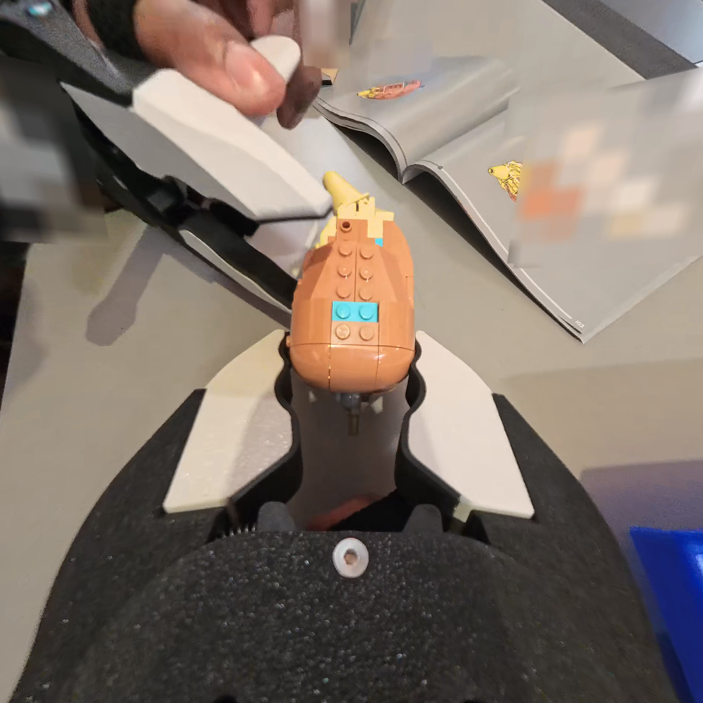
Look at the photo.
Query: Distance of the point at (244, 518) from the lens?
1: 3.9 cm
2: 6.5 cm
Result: 2
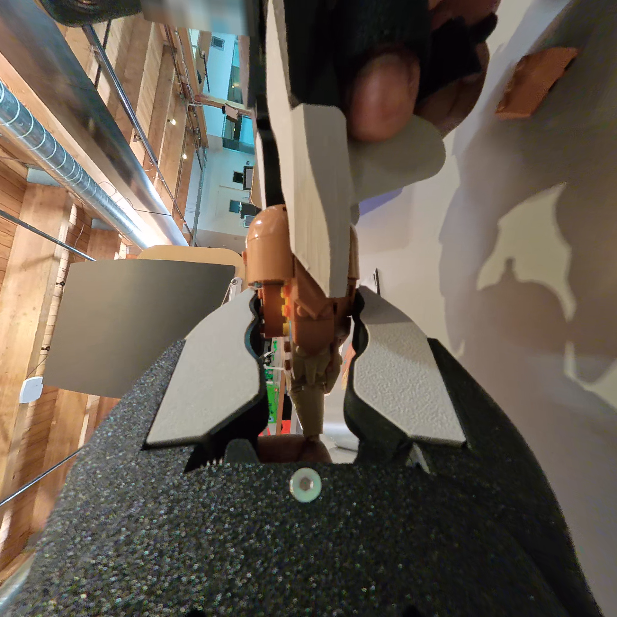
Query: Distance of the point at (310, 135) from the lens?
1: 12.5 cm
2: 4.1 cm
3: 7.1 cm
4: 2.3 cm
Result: 3
